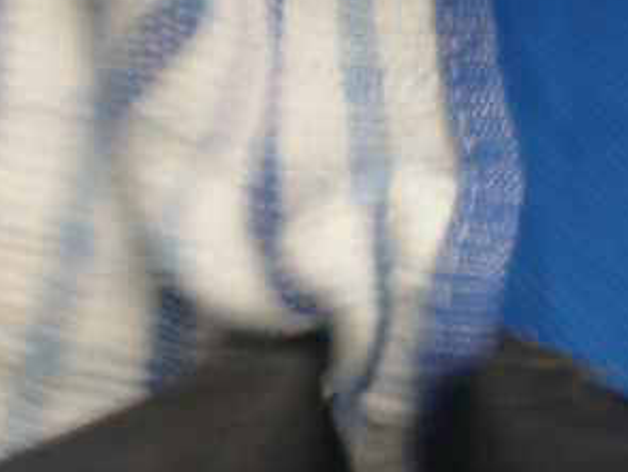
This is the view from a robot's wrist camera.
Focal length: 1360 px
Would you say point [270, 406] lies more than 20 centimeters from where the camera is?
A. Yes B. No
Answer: B.
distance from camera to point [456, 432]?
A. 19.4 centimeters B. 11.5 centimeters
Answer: B.
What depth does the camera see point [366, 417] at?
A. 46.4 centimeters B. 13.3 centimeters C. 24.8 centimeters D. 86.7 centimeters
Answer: B.
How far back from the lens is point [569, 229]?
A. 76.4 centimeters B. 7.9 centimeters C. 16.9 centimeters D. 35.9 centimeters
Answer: C.
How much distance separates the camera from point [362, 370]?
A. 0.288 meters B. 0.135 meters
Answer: B.
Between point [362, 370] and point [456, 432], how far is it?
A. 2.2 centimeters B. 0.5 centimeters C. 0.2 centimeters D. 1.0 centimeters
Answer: A.
